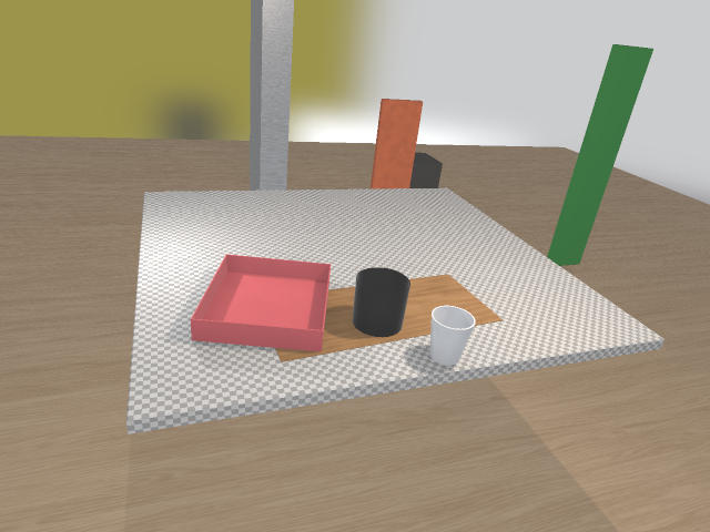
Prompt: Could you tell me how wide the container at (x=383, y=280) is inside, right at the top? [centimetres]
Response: 10

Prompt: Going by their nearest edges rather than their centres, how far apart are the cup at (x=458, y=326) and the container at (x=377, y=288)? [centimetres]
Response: 6

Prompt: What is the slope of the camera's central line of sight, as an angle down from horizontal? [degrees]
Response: 27

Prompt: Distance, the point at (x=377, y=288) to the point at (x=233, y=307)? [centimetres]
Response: 29

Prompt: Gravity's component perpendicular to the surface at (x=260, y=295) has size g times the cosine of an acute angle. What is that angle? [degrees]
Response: 0

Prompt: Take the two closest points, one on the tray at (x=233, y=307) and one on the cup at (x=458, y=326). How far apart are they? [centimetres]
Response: 19

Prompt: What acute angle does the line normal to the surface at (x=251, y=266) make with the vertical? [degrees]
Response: 90

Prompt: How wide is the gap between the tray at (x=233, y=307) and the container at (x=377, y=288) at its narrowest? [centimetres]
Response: 5

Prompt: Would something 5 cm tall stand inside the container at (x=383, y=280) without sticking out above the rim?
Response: yes

